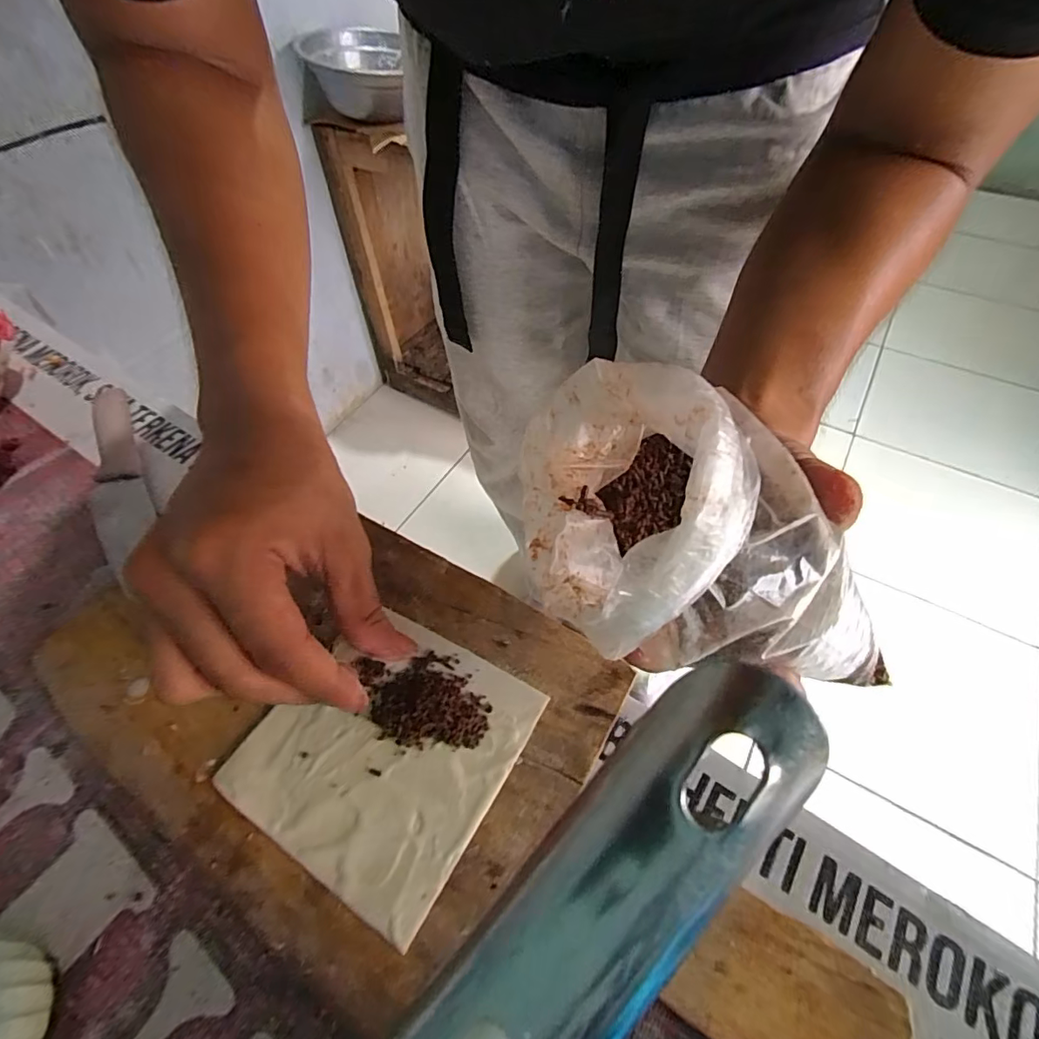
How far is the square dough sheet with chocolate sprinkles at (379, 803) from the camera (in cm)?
21.9
